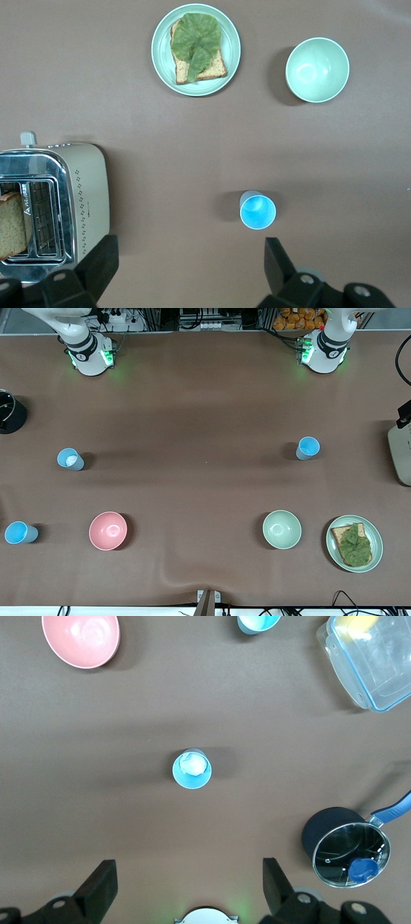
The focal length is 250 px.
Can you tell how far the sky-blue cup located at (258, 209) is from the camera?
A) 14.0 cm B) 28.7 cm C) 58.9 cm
C)
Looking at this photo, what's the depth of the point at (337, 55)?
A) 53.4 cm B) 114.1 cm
A)
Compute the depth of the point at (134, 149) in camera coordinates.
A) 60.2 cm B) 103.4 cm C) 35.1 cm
A)
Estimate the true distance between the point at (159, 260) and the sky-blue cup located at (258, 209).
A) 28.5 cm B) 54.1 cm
A)
